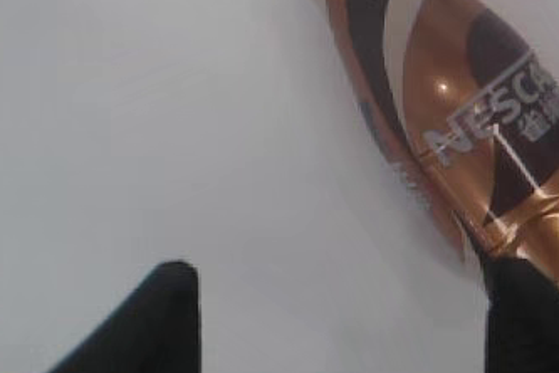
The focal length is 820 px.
(1) Within the frame, could more equal-width items be lined up side by side to the left of the coffee bottle @ [472, 121] than to its right?
Solution: Yes.
(2) If an object sitting exactly at the photo's centre swapped places with the coffee bottle @ [472, 121], which way would the coffee bottle @ [472, 121] move, right or left?
Solution: Left.
